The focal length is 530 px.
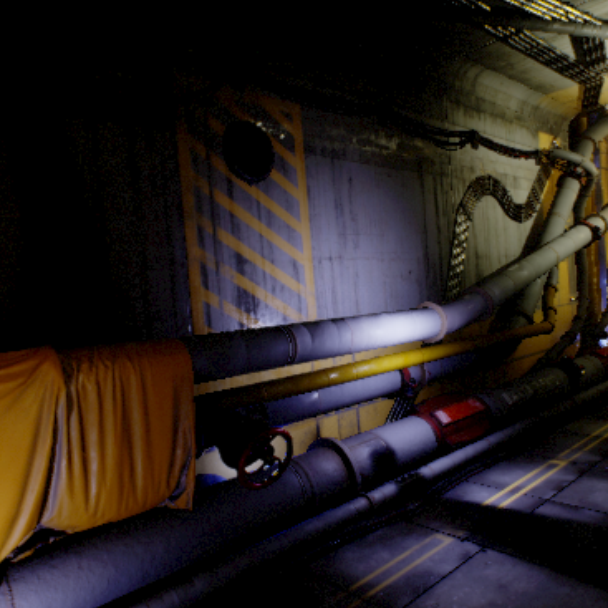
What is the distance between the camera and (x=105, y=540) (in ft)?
15.7

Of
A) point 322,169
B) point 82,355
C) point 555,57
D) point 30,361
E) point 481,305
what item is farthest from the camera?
point 555,57

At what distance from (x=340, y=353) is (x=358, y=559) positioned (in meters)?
2.40

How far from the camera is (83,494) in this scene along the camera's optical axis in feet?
15.1

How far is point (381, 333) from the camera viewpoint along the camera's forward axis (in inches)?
281

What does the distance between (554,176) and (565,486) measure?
9.62 meters

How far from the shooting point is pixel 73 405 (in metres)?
4.50

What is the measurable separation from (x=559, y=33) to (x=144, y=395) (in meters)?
8.92

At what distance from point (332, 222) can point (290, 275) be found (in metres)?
1.22

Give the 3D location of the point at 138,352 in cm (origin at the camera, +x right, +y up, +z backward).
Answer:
(-152, -45, -497)

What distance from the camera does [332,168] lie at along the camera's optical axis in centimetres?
837

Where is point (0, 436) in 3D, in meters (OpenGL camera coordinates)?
(-2.30, -1.01, -4.16)

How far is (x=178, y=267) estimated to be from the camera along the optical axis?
6575 mm

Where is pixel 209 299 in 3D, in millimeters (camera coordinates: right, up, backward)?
(-1189, 59, -6841)

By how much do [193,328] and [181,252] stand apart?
950mm

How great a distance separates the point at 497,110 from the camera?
11.9 meters

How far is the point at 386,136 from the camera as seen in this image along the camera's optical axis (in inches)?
365

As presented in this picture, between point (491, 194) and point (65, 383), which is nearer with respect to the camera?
point (65, 383)

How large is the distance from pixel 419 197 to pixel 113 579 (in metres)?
7.80

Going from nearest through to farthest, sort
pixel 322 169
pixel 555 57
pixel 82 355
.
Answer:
pixel 82 355
pixel 322 169
pixel 555 57

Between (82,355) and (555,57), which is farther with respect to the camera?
(555,57)

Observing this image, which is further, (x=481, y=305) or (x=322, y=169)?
(x=481, y=305)

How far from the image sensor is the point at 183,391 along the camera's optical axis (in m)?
5.19
